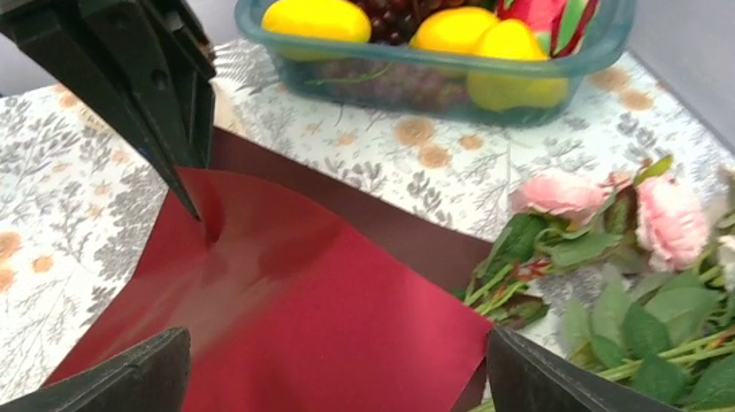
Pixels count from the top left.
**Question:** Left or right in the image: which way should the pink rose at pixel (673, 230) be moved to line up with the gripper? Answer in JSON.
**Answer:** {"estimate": "left"}

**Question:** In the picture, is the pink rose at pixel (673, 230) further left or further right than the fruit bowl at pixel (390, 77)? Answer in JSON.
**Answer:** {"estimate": "right"}

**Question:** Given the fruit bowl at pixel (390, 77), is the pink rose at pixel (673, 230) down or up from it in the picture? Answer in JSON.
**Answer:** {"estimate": "down"}

